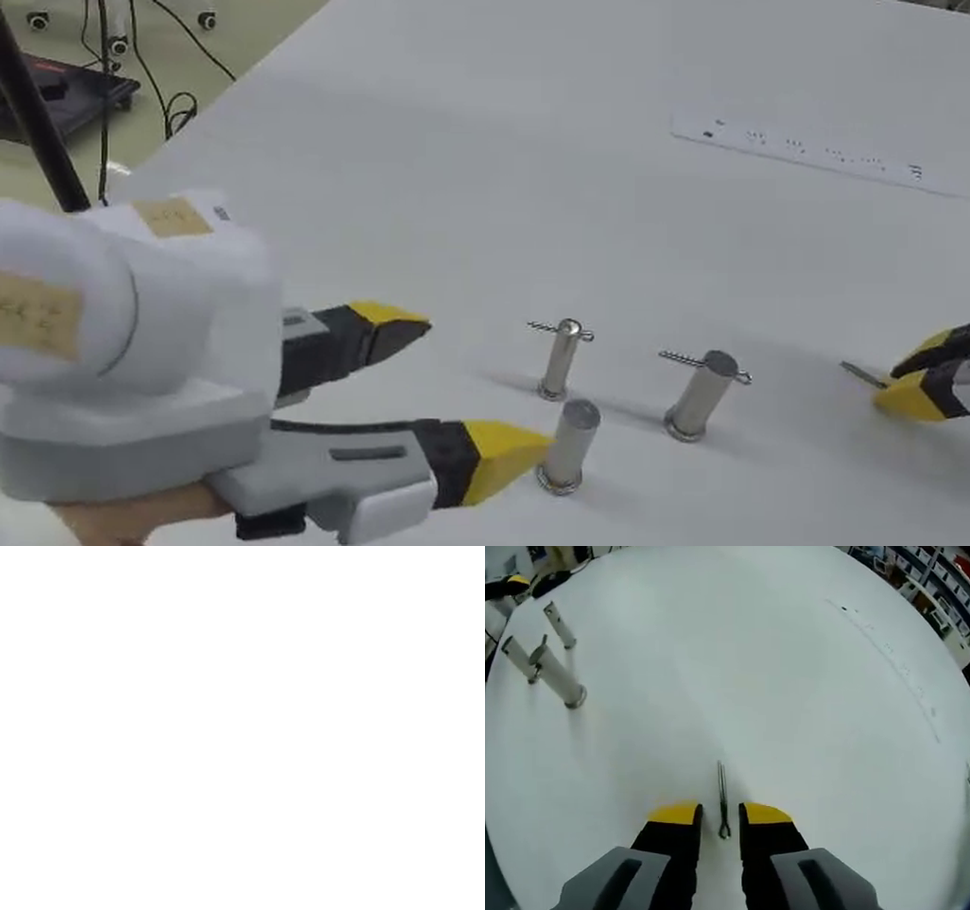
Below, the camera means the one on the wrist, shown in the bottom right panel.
Of the two, the surface at [782, 711] and the loose cotter pin at [722, 782], which one is farther back?
(A) the surface at [782, 711]
(B) the loose cotter pin at [722, 782]
(A) the surface at [782, 711]

Who is nearer to the camera, the surface at [832, 653] or the surface at [856, 844]?
(A) the surface at [832, 653]
(B) the surface at [856, 844]
(B) the surface at [856, 844]

Tell me whether the surface at [642, 573] is closer to the camera than the surface at [659, 677].
(A) Yes
(B) No
(B) No

Quick one: depth of the surface at [807, 780]?
(A) 0.087 m
(B) 0.347 m
(C) 0.219 m
(D) 0.139 m
(D) 0.139 m

Compute the depth of the surface at [739, 614] in camera coordinates.
(A) 0.422 m
(B) 0.201 m
(B) 0.201 m

